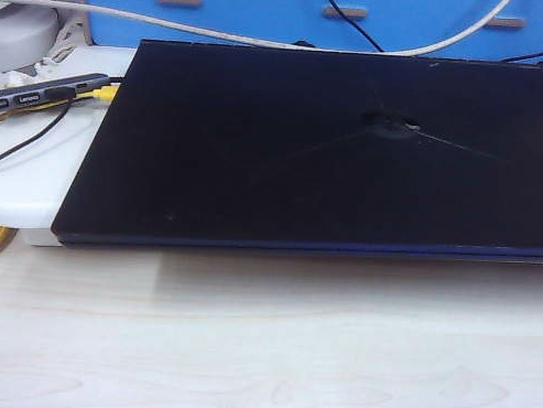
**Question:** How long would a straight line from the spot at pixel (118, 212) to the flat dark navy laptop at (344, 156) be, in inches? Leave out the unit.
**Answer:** 5.1

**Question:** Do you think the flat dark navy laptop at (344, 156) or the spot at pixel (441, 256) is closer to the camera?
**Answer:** spot at pixel (441, 256)

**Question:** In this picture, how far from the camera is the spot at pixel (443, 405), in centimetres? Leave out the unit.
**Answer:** 23.2

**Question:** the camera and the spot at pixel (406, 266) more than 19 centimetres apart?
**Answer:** yes

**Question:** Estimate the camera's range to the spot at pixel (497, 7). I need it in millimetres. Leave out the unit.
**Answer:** 470

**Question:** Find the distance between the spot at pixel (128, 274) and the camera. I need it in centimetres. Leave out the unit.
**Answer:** 29.5

